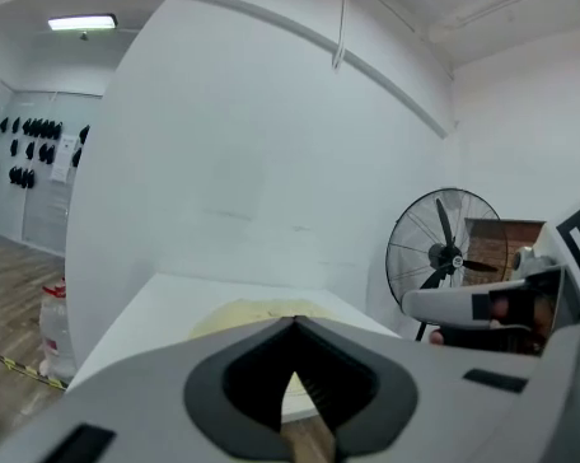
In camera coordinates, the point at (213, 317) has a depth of 0.50 metres.
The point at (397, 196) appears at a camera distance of 1.18 metres.
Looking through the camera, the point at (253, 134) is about 0.79 metres away.
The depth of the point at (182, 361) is 0.06 metres.
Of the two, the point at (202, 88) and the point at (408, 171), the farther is the point at (408, 171).
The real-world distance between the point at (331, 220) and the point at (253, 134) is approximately 0.57 metres.
